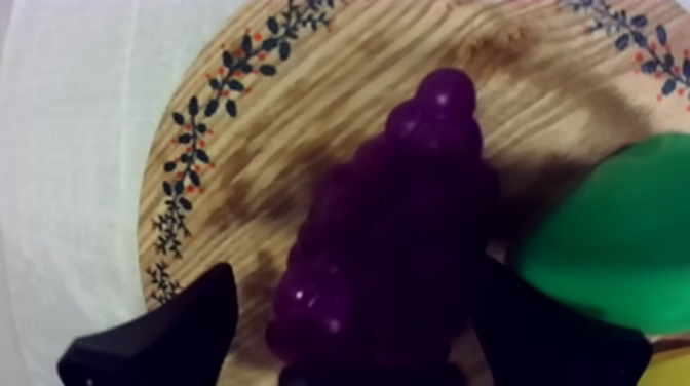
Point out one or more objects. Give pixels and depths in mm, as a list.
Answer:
- wooden board (258, 154): 171 mm
- pear (616, 246): 91 mm

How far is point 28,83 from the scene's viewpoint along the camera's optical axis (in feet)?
0.781

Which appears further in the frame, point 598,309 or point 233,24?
point 233,24

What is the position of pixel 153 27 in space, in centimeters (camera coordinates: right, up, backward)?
(-10.7, 9.5, -19.0)

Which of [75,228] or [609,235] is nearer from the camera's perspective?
[609,235]

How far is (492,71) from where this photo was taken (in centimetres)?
13.9

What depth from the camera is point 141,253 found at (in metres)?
0.195

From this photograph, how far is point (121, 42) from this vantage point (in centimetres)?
19.9

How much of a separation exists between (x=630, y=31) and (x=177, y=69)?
211 millimetres

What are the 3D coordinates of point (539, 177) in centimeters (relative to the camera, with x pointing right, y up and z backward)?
(7.6, 0.7, -14.2)

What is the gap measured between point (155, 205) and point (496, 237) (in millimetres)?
162

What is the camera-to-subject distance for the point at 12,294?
0.942 feet

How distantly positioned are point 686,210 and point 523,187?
0.071 meters

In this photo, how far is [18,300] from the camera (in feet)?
0.928

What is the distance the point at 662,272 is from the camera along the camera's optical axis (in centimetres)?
8.0

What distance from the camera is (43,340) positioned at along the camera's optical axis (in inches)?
10.84

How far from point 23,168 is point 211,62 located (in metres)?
0.228

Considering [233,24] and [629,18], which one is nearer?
[629,18]
